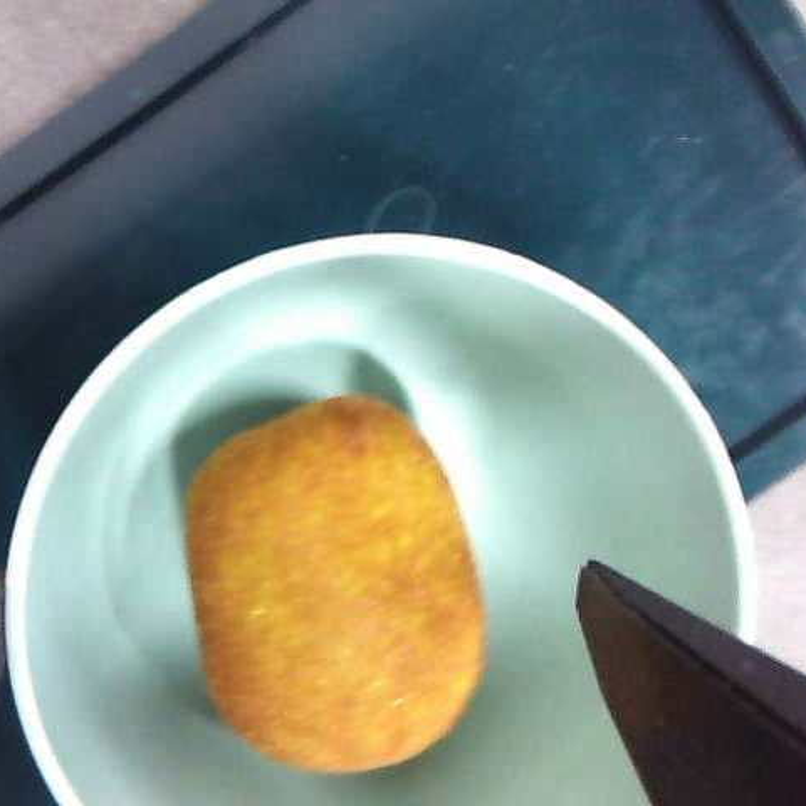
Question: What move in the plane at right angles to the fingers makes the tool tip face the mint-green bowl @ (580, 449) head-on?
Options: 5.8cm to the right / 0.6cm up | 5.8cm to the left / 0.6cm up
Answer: 5.8cm to the right / 0.6cm up

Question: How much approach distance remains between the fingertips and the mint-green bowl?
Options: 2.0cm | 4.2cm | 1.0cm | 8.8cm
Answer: 4.2cm

